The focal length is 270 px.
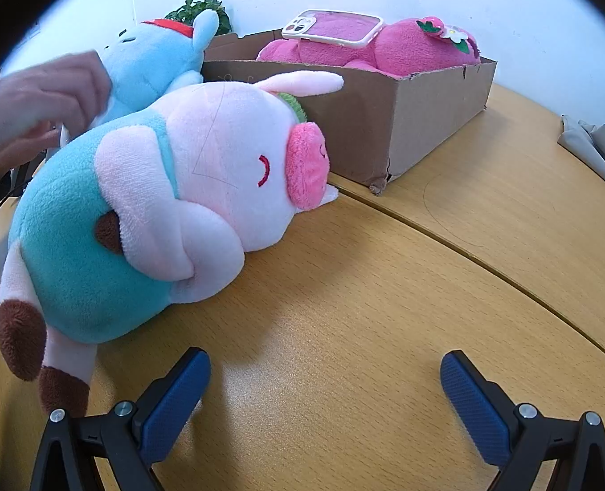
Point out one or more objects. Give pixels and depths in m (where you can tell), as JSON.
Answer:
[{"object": "phone", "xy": [331, 26]}, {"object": "teal outfit", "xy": [66, 221]}, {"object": "blue plush", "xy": [153, 64]}, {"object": "cardboard box", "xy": [394, 118], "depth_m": 0.142}, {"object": "pink plush", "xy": [394, 46], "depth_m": 0.235}]

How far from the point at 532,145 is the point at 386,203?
289mm

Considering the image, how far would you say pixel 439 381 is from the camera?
0.10m

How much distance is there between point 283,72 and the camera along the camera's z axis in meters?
0.17

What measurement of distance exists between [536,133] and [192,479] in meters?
0.55

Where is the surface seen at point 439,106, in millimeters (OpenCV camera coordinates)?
(108, -117, 184)

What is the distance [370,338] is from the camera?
0.12 m

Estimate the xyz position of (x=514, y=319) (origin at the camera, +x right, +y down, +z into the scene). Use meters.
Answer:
(0.116, 0.039, 0.115)

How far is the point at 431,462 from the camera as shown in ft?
0.25

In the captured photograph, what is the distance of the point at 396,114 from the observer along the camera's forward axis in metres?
0.14

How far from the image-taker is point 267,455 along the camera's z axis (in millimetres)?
87

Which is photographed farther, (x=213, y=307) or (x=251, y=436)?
(x=213, y=307)

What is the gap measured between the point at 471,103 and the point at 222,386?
35.7cm

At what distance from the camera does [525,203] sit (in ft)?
0.58

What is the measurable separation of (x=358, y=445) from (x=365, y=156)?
167 mm

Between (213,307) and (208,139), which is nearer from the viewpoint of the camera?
(208,139)

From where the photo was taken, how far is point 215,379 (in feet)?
0.36
